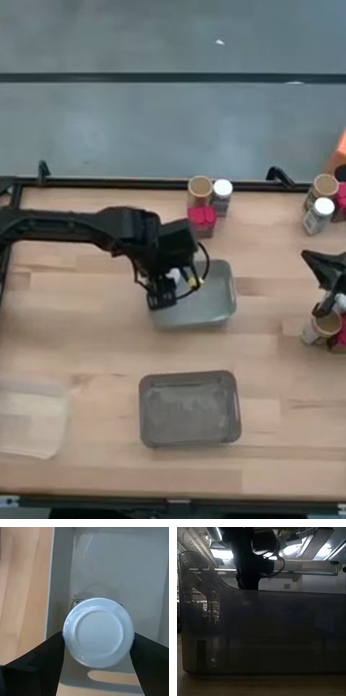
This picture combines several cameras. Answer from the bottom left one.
Input: the white-lidded spice jar @ (x=97, y=632), width
No need to be exact.
Output: Roughly 0.04 m
